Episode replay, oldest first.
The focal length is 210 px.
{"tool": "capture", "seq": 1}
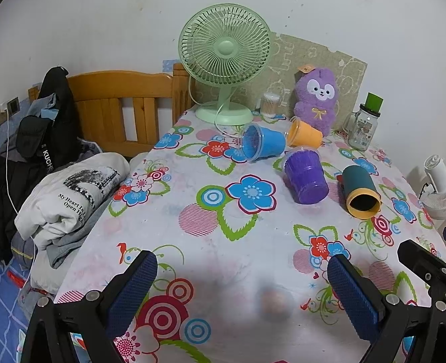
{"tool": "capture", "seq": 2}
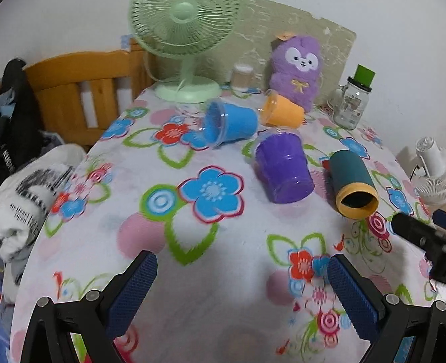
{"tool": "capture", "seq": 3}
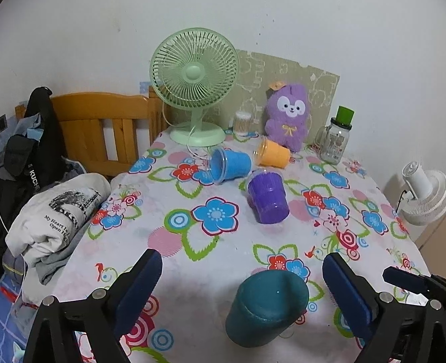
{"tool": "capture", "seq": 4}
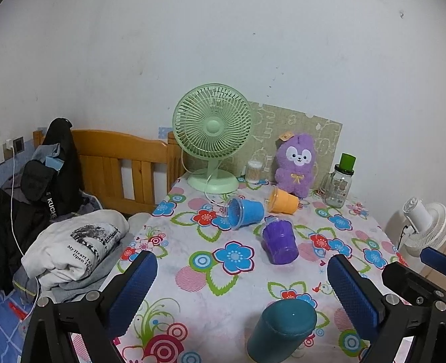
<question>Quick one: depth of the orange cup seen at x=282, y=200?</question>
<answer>The distance between the lens and the orange cup seen at x=282, y=200 is 54.6 centimeters.</answer>
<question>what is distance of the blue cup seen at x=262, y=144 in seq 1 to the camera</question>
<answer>The z-distance from the camera to the blue cup seen at x=262, y=144 in seq 1 is 38.0 centimeters.</answer>
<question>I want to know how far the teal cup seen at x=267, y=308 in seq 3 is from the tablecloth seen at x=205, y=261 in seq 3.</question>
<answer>The straight-line distance between the teal cup seen at x=267, y=308 in seq 3 and the tablecloth seen at x=205, y=261 in seq 3 is 16.5 centimeters.</answer>
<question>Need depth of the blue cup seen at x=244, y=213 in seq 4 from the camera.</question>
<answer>Measured from the camera, the blue cup seen at x=244, y=213 in seq 4 is 46.5 centimeters away.</answer>
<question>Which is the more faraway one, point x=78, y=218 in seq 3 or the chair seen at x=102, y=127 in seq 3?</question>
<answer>Comparing point x=78, y=218 in seq 3 with the chair seen at x=102, y=127 in seq 3, the object at greater depth is the chair seen at x=102, y=127 in seq 3.</answer>
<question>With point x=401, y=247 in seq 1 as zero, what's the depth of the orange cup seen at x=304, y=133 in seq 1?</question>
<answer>From the viewpoint, the orange cup seen at x=304, y=133 in seq 1 is farther than point x=401, y=247 in seq 1 by approximately 34.7 centimeters.</answer>
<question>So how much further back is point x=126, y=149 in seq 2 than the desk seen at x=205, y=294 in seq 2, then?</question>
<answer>From the viewpoint, point x=126, y=149 in seq 2 is farther than the desk seen at x=205, y=294 in seq 2 by approximately 13.6 centimeters.</answer>
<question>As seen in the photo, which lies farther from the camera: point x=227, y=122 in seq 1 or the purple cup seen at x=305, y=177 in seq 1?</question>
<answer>Of point x=227, y=122 in seq 1 and the purple cup seen at x=305, y=177 in seq 1, the one sitting further away is point x=227, y=122 in seq 1.</answer>
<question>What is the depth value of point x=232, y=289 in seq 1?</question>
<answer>The depth of point x=232, y=289 in seq 1 is 21.0 centimeters.</answer>
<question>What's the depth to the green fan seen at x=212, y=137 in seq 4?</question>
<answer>From the lens, the green fan seen at x=212, y=137 in seq 4 is about 53.8 centimeters away.</answer>
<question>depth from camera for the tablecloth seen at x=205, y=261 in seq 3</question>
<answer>The camera sees the tablecloth seen at x=205, y=261 in seq 3 at a depth of 28.6 centimeters.</answer>
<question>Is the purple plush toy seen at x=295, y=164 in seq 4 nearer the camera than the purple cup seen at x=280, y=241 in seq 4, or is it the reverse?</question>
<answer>Comparing how far the purple plush toy seen at x=295, y=164 in seq 4 and the purple cup seen at x=280, y=241 in seq 4 are from the camera, the nearer is the purple cup.</answer>
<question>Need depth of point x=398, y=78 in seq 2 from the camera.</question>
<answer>The distance from the camera to point x=398, y=78 in seq 2 comes out to 45.9 centimeters.</answer>
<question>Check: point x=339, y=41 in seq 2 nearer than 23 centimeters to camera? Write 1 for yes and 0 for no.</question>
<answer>0</answer>
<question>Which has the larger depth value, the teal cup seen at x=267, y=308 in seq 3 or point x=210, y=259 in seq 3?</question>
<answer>Between the teal cup seen at x=267, y=308 in seq 3 and point x=210, y=259 in seq 3, the object deeper in the scene is point x=210, y=259 in seq 3.</answer>
